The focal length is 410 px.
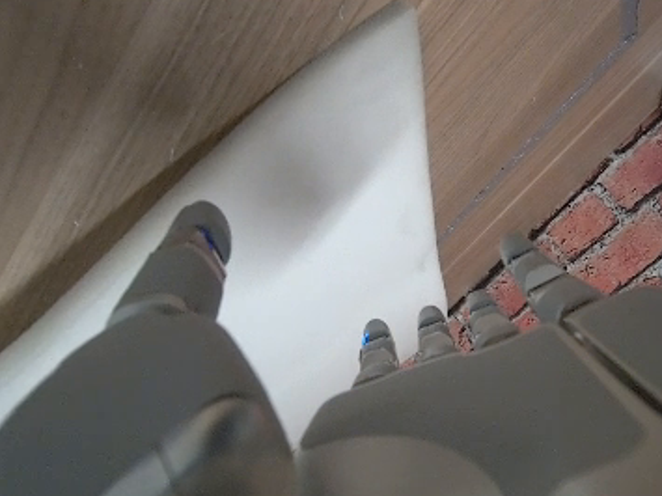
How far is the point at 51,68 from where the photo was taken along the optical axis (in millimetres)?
152

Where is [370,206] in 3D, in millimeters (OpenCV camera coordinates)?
(30, -28, 301)

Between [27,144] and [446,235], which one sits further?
[446,235]

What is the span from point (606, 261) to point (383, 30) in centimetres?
54.9

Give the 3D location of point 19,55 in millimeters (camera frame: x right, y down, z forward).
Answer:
(-98, -57, 145)

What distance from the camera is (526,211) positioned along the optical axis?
553mm

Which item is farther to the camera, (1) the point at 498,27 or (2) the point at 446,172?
(2) the point at 446,172

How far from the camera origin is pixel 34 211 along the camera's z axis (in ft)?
0.610

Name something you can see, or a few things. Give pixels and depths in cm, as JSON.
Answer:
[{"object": "pale sheet", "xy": [325, 232], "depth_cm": 29.1}]

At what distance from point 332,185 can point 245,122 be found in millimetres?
72

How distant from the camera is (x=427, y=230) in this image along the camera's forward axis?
1.267 ft

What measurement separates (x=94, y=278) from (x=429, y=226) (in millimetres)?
275

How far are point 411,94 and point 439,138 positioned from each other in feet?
0.254

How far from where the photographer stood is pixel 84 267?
220mm

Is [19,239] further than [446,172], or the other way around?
[446,172]

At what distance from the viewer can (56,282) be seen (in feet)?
0.718

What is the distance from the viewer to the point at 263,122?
0.666 feet

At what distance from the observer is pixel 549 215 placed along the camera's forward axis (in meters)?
0.627
